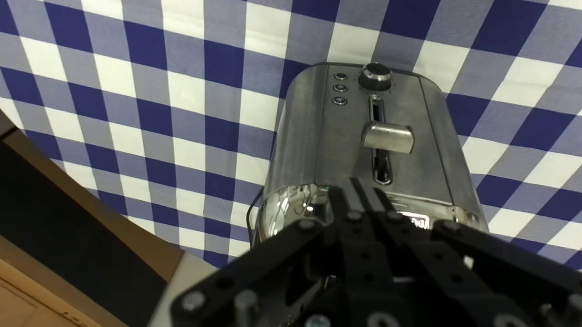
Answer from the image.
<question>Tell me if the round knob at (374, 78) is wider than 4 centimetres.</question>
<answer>no</answer>
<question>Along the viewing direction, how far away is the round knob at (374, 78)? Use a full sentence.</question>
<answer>The z-distance from the camera to the round knob at (374, 78) is 265 millimetres.</answer>
